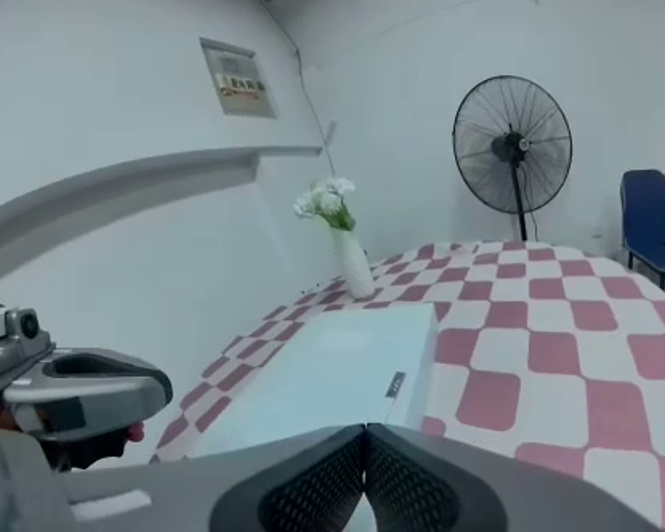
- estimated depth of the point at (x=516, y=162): 1.099 metres
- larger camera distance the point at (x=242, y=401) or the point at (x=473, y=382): the point at (x=242, y=401)
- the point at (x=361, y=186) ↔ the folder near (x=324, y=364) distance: 1.759 metres
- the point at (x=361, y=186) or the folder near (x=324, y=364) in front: the folder near (x=324, y=364)
